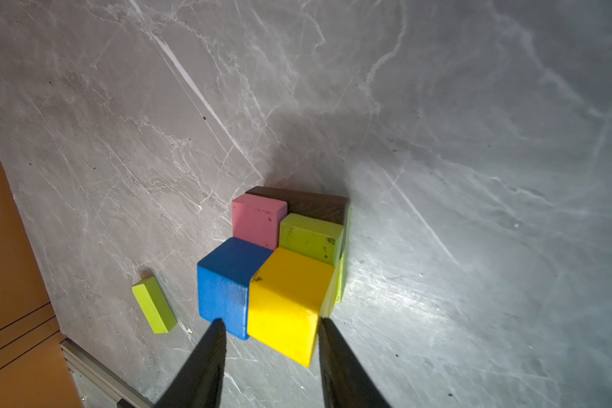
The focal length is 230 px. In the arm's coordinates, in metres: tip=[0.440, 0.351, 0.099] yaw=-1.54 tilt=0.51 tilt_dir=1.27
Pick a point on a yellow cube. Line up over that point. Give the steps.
Yellow cube: pixel (285, 301)
Where the gripper would land: (271, 326)
Error right in the picture: about 0.005 m
Error up in the picture: about 0.014 m
Picture right, in the arm's axes = (cos(yaw), sin(yaw)) = (cos(-1.54), sin(-1.54)) = (0.031, -1.000)
Picture up, in the arm's axes = (-sin(yaw), cos(yaw)) = (1.000, 0.031)
Move = error right * picture right + error up * picture up = 0.005 * (0.031, -1.000) + 0.014 * (1.000, 0.031) = (0.014, -0.005) m
New position = tip + move = (0.440, 0.351) + (0.014, -0.005) = (0.454, 0.346) m
Length of the move = sqrt(0.014^2 + (-0.005)^2) = 0.015 m
Lined up already (within 0.02 m)? 0.015 < 0.02, so yes
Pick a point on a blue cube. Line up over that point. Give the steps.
Blue cube: pixel (227, 284)
Where the gripper would land: (271, 326)
Error right in the picture: about -0.023 m
Error up in the picture: about 0.011 m
Picture right, in the arm's axes = (cos(yaw), sin(yaw)) = (cos(-1.54), sin(-1.54)) = (0.031, -1.000)
Picture up, in the arm's axes = (-sin(yaw), cos(yaw)) = (1.000, 0.031)
Move = error right * picture right + error up * picture up = -0.023 * (0.031, -1.000) + 0.011 * (1.000, 0.031) = (0.010, 0.023) m
New position = tip + move = (0.440, 0.351) + (0.010, 0.023) = (0.450, 0.374) m
Length of the move = sqrt(0.010^2 + 0.023^2) = 0.025 m
Lined up already (within 0.02 m)? 0.025 >= 0.02, so no
